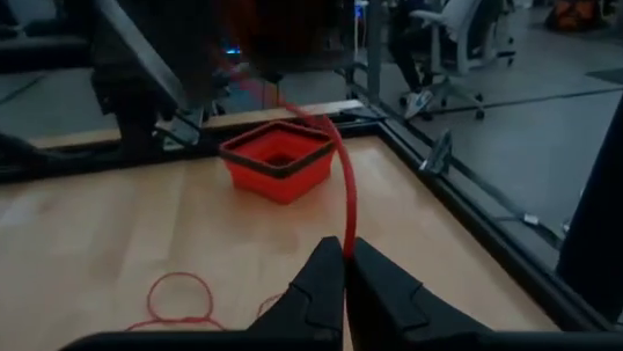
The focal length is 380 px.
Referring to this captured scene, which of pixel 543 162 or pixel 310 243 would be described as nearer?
pixel 310 243

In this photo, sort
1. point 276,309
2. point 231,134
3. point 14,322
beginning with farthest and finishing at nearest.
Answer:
point 231,134
point 14,322
point 276,309

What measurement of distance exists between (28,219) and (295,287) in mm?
503

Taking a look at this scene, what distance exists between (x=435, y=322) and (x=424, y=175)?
422 mm

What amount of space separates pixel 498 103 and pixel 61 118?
137.41 inches

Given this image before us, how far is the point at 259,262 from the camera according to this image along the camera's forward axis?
35.7 centimetres

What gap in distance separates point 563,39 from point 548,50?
73.7cm

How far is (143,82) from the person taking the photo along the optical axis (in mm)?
503

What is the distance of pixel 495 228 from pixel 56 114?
11.500ft

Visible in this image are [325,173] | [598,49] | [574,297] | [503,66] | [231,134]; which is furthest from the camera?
[598,49]

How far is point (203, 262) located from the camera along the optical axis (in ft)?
1.183

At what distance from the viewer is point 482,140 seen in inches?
98.29

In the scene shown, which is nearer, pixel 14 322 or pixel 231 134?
pixel 14 322

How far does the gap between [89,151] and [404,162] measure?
466 mm

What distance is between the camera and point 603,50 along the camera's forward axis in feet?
14.976

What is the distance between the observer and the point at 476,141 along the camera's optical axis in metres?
2.484

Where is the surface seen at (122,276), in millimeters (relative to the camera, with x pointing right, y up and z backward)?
(-179, -95, -347)

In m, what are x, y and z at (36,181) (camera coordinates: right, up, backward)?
(-0.396, -0.009, -0.532)

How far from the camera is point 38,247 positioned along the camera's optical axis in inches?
15.49

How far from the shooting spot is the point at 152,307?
312 mm

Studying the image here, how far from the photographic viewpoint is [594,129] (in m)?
2.569

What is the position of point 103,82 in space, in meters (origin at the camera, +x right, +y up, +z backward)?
(-0.269, 0.120, -0.485)
